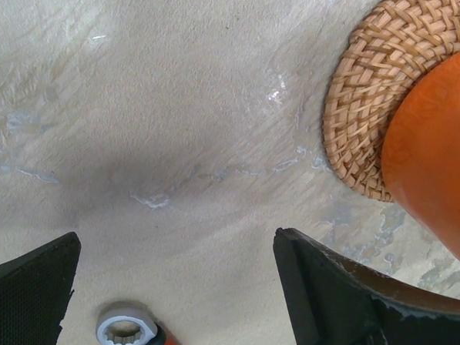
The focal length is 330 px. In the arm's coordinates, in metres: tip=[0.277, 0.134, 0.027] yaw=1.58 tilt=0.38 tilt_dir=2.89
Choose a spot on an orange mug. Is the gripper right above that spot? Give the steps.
Orange mug: at (452, 144)
Spot straight below the gripper: (180, 216)
Error right in the image ≈ 0.097 m
Error up in the image ≈ 0.049 m
Image right, in the arm's axes = (cos(yaw), sin(yaw)) = (cos(1.58), sin(1.58)) = (-0.009, 1.000)
Image up, in the arm's axes = (-sin(yaw), cos(yaw)) = (-1.000, -0.009)
Move = error right · image right + error up · image up = 0.097 · (-0.009, 1.000) + 0.049 · (-1.000, -0.009) = (-0.050, 0.097) m
Target = tip + move = (0.277, 0.134) + (-0.050, 0.097) = (0.227, 0.231) m
Distance to move = √((-0.050)² + 0.097²) = 0.109 m
Lined up (within 0.02 m)? 0.109 ≥ 0.02, so no
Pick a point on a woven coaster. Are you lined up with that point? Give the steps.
Woven coaster: at (420, 26)
Spot straight below the gripper: (180, 216)
Error right in the image ≈ 0.100 m
Error up in the image ≈ 0.086 m
Image right, in the arm's axes = (cos(yaw), sin(yaw)) = (cos(1.58), sin(1.58)) = (-0.009, 1.000)
Image up, in the arm's axes = (-sin(yaw), cos(yaw)) = (-1.000, -0.009)
Move = error right · image right + error up · image up = 0.100 · (-0.009, 1.000) + 0.086 · (-1.000, -0.009) = (-0.087, 0.099) m
Target = tip + move = (0.277, 0.134) + (-0.087, 0.099) = (0.190, 0.233) m
Distance to move = √((-0.087)² + 0.099²) = 0.132 m
Lined up (within 0.02 m)? 0.132 ≥ 0.02, so no
